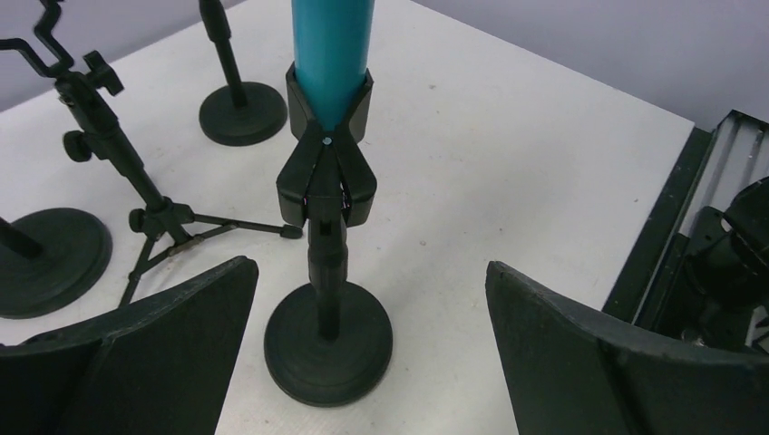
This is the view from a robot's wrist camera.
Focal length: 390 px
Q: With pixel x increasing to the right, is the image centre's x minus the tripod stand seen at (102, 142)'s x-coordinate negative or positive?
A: positive
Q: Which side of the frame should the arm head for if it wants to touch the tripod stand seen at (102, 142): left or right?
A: left
